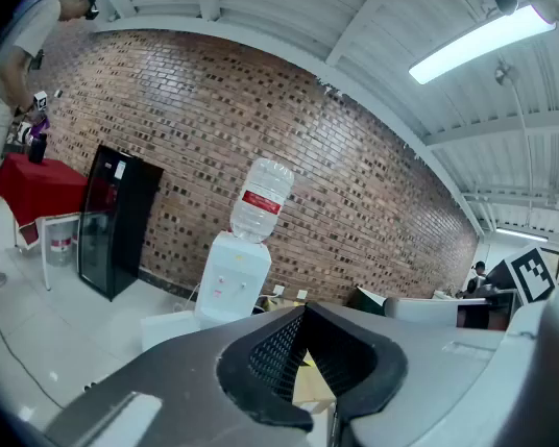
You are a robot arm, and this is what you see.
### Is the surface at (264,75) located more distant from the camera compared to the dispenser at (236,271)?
Yes.

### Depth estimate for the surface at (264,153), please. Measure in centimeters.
120.0 centimeters.

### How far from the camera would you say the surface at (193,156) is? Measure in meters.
1.125 meters.

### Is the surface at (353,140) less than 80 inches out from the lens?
Yes.

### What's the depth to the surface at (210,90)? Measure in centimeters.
103.7 centimeters.

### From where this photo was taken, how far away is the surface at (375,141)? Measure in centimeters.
131.8 centimeters.

